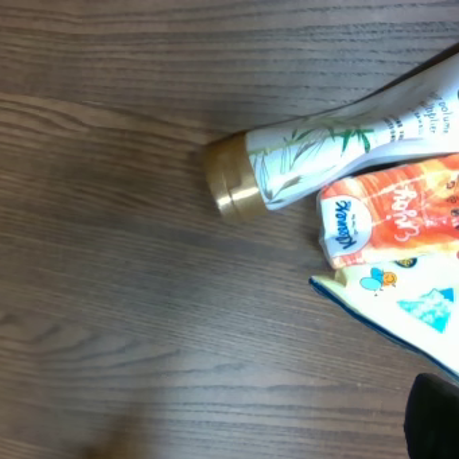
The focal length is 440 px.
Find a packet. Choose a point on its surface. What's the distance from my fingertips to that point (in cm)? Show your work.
Where the fingertips would meet: pixel (165, 398), depth ≈ 9.5 cm
Packet: pixel (397, 213), depth ≈ 23.4 cm
Forward = object depth − fingertip depth = 23.4 − 9.5 = 13.9 cm
Right of the fingertips ≈ 12.3 cm
Down from the fingertips ≈ -5.0 cm
Straight-line distance = √(forward² + right² + down²) = √(13.9² + 12.3² + (-5.0)²) = 19.2 cm
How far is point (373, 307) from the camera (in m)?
0.253
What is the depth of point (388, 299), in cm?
25.0
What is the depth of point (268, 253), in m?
0.293
